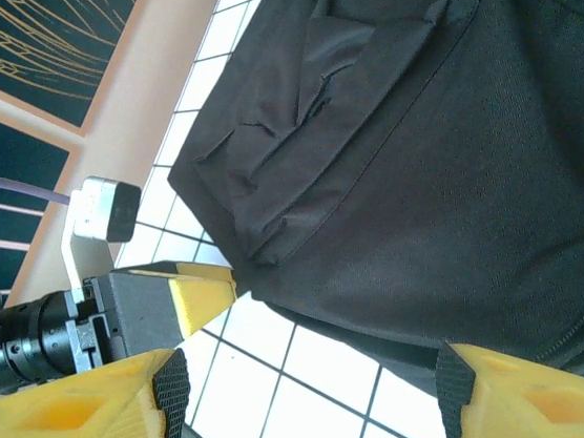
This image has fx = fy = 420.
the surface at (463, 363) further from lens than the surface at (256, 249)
no
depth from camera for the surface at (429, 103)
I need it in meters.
About 0.267m from the camera.
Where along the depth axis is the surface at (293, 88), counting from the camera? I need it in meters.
I'd estimate 0.356m.
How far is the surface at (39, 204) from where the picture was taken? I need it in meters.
Roughly 0.647m from the viewpoint.
